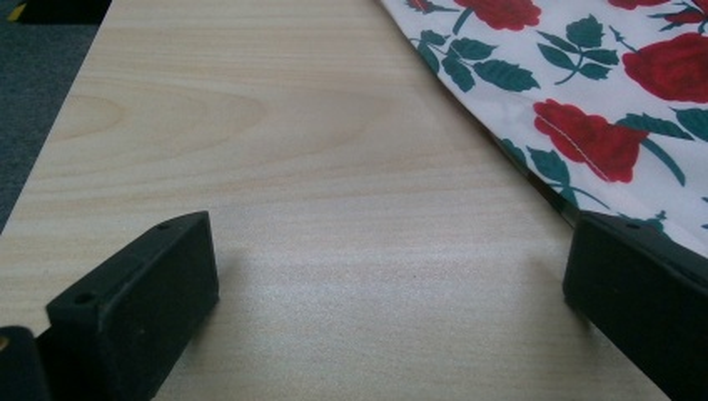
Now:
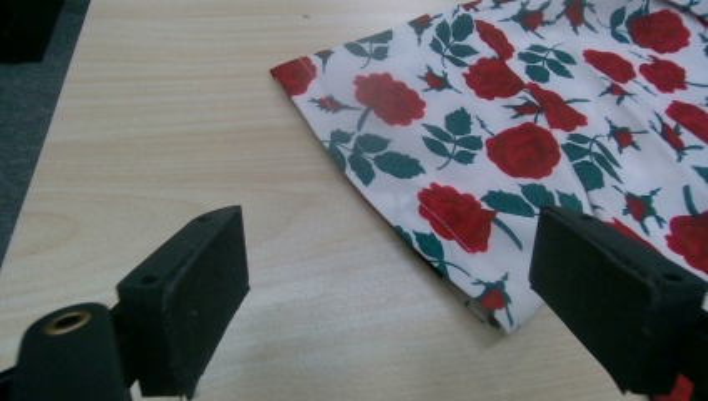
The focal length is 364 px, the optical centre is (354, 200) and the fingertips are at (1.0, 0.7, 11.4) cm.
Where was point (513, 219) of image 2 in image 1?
[673, 144]
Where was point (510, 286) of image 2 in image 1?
[670, 227]
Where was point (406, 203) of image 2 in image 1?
[518, 114]
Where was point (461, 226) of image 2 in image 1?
[595, 147]
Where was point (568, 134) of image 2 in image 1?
out of view
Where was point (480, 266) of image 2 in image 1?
[621, 199]
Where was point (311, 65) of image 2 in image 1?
out of view
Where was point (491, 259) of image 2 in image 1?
[638, 193]
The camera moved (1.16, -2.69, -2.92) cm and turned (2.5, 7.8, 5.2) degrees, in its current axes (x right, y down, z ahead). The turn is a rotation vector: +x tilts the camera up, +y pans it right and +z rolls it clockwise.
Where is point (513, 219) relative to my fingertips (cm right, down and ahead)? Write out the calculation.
Match in image 1: (673, 144)
Lens distortion: small
Without the rotation = (673, 144) rotated by (-2.5, -7.8, -5.2) degrees = (588, 141)
Shift in y = 141 − 219 = -78 px
Pixels from centre = 141 − 200 = -59 px
Depth = (focal length × move down − pixels from centre × move ahead) / shift = (364 × (-2.69) − (-59) × (-2.92)) / (-78) = (-979.16 − 172.28) / (-78) = -1151.44 / (-78) = 14.8 cm
Right of the camera = (x − centre x) × depth / focal length = (513 − 354) × 14.8 / 364 = 6.5 cm
Down from the camera = (y − centre y) × depth / focal length = (219 − 200) × 14.8 / 364 = 0.8 cm
Offset = (right, down, depth) − fingertips = (6.5, 0.8, 14.8) − (1.0, 0.7, 11.4) = (5.5, 0.1, 3.4) cm
Between the fingers? no
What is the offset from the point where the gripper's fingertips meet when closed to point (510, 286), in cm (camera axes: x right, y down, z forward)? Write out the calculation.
Match in image 1: (670, 227)
Lens distortion: small
Without the rotation = (670, 227) rotated by (-2.5, -7.8, -5.2) degrees = (594, 216)
Shift in x = 594 − 510 = 84 px
Pixels from centre = 594 − 354 = 240 px
Depth = (focal length × move right − pixels from centre × move ahead) / shift = (364 × 1.16 − 240 × (-2.92)) / 84 = (422.24 − (-700.8)) / 84 = 1123.04 / 84 = 13.4 cm
Right of the camera = (x − centre x) × depth / focal length = (510 − 354) × 13.4 / 364 = 5.7 cm
Down from the camera = (y − centre y) × depth / focal length = (286 − 200) × 13.4 / 364 = 3.2 cm
Offset = (right, down, depth) − fingertips = (5.7, 3.2, 13.4) − (1.0, 0.7, 11.4) = (4.7, 2.5, 2.0) cm
Between the fingers? no
